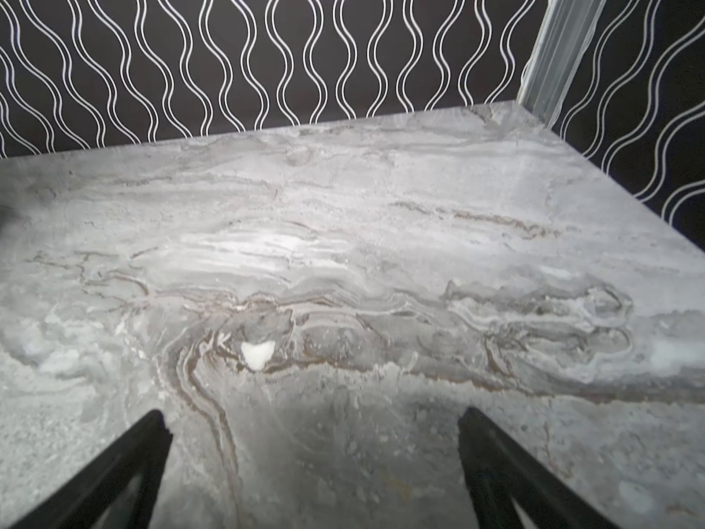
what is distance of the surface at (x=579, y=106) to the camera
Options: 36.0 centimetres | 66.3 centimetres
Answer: 36.0 centimetres
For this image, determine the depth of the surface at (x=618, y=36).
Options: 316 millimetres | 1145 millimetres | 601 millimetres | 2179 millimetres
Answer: 316 millimetres
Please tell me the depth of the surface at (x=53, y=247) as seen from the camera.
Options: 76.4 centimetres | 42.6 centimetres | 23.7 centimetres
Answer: 23.7 centimetres
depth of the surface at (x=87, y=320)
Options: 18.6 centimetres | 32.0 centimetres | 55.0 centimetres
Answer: 18.6 centimetres
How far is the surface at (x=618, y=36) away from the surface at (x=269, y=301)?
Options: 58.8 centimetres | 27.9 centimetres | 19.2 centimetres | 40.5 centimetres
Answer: 40.5 centimetres
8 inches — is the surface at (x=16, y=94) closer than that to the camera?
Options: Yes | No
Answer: No
